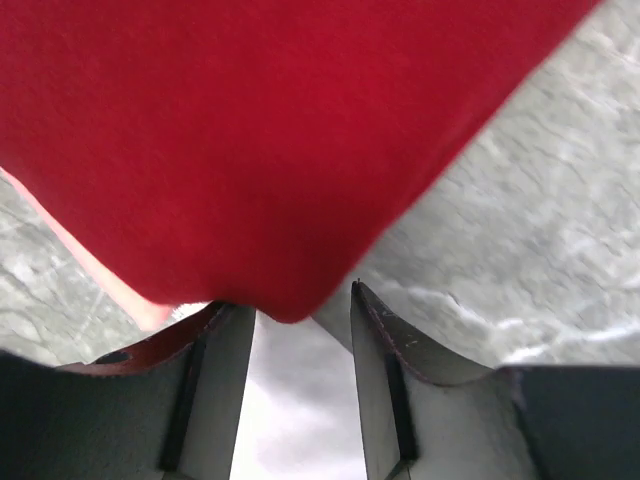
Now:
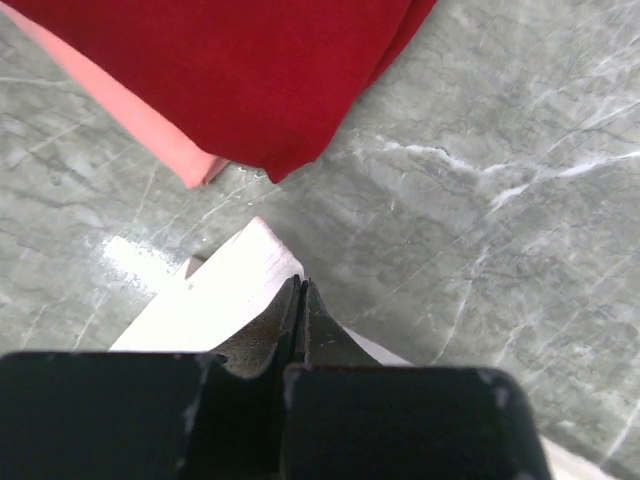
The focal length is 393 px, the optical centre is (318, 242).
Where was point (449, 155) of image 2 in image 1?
[458, 303]
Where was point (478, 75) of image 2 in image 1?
[504, 214]
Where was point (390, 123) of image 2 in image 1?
[392, 259]
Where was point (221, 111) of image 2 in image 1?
[169, 276]
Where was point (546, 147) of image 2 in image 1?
[575, 305]
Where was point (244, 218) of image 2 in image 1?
hidden
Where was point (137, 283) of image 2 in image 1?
hidden
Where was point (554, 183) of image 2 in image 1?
[580, 347]
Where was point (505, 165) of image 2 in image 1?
[524, 321]
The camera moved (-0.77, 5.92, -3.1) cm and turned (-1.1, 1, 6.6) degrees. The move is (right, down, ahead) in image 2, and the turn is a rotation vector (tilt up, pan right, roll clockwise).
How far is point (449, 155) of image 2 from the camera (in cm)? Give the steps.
Same point in image 1: (458, 303)
Lens distortion: small
With the camera's turn undone = (458, 303) rotated by (1.1, -1, -6.6) degrees = (456, 279)
Shift in y = 279 - 155 = 124 px
Pixels from centre = 279 - 242 = 37 px
Depth = (focal length · move down - pixels from centre · move ahead) / shift = (393 · 5.92 - 37 · (-3.1)) / 124 = (2326.56 - (-114.7)) / 124 = 2441.26 / 124 = 19.7 cm
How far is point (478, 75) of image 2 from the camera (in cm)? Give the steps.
Same point in image 1: (504, 214)
Lens distortion: small
With the camera's turn undone = (504, 214) rotated by (1.1, -1, -6.6) degrees = (491, 186)
Shift in y = 186 - 75 = 111 px
Pixels from centre = 186 - 242 = -56 px
Depth = (focal length · move down - pixels from centre · move ahead) / shift = (393 · 5.92 - (-56) · (-3.1)) / 111 = (2326.56 - 173.6) / 111 = 2152.96 / 111 = 19.4 cm
